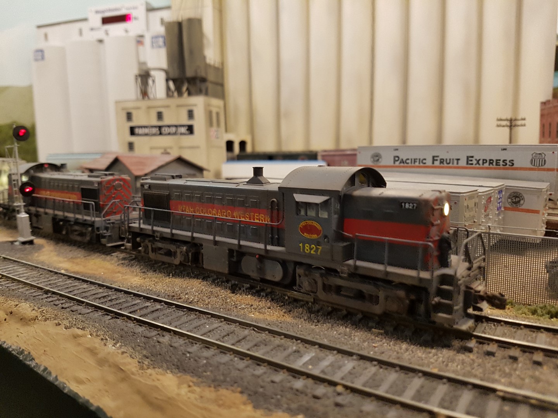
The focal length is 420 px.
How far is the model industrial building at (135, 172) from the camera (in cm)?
49.4
